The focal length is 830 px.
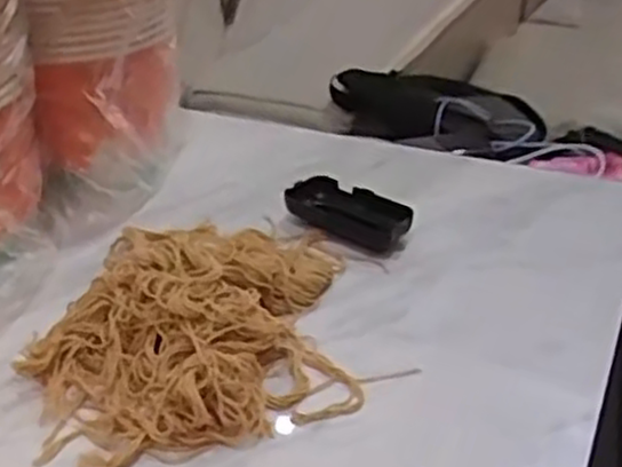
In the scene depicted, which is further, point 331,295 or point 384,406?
point 331,295

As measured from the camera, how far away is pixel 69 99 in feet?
2.260

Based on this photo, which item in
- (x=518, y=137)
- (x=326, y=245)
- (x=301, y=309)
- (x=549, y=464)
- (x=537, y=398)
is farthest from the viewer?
(x=518, y=137)

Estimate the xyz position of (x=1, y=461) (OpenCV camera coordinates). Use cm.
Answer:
(-18.3, 13.5, 47.9)

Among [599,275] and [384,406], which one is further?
[599,275]

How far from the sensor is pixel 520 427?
50.5 centimetres

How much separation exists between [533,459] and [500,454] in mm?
19

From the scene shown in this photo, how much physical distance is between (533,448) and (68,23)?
0.463 m

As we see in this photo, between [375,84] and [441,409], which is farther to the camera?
[375,84]

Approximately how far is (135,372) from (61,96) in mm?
275

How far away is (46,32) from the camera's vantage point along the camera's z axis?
2.134ft

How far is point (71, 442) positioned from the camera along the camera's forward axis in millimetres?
490

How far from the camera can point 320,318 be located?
23.59 inches

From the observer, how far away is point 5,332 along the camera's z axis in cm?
58.9

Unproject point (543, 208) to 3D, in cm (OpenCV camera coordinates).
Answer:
(19.9, -2.0, 71.9)

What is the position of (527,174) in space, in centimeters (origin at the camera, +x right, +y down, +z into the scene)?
(20.5, -5.5, 79.8)

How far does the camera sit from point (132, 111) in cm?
71.6

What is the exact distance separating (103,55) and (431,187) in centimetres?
30.3

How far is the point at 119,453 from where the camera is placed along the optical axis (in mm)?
478

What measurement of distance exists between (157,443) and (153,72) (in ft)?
1.232

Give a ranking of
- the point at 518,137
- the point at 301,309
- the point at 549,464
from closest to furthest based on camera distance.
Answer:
the point at 549,464 < the point at 301,309 < the point at 518,137

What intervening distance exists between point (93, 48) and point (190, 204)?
0.511ft

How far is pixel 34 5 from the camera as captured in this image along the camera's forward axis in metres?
0.637
